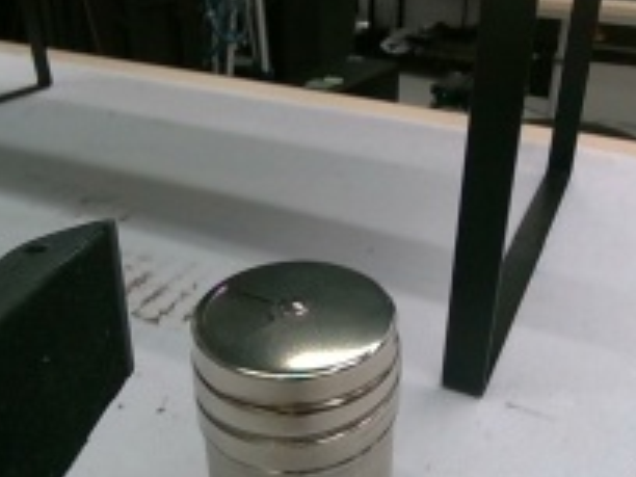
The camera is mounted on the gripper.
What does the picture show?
A shiny silver metal cylinder with ridged sides stands on a white table near a black metal frame.

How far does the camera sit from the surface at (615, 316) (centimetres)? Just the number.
26.7

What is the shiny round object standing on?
It is standing on a white tabletop.

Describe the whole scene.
A shiny silver cylinder with a ridged top section stands on a white table with some dark smudges on it. A black frame leg is to its right, and a dark gripper part juts in from the left. Behind the table's pale wooden edge is a dark, cluttered background.

